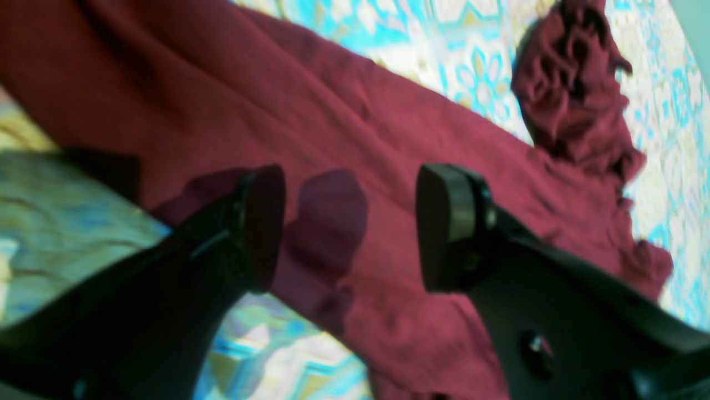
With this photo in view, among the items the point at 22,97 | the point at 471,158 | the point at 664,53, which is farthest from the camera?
the point at 664,53

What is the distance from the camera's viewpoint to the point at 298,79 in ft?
0.51

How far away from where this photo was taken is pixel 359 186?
6.74 inches

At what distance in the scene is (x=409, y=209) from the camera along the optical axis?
7.22 inches

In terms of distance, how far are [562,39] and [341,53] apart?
0.630ft

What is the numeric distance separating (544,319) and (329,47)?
0.524 ft

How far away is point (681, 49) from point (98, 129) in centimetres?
65.6

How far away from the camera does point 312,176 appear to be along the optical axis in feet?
0.53

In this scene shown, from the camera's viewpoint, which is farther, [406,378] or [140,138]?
[406,378]

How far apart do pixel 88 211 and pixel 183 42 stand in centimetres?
8.1

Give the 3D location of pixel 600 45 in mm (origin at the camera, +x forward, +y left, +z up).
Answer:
(241, -194, 127)

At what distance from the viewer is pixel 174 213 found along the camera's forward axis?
0.433 ft

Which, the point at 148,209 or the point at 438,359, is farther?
the point at 438,359

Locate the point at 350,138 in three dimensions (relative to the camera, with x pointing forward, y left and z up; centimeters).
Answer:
(16.8, 0.6, 3.6)

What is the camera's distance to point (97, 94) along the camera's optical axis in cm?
11.8

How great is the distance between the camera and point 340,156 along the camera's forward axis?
0.17 meters

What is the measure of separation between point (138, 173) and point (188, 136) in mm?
25

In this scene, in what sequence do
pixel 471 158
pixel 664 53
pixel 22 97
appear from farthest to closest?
pixel 664 53 → pixel 471 158 → pixel 22 97

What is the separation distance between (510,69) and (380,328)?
21.8cm

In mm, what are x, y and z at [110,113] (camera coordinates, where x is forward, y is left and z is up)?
(120, 101, 36)

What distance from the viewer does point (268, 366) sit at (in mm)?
152

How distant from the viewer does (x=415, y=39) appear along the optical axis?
0.19 meters

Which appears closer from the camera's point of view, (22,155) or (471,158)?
(22,155)
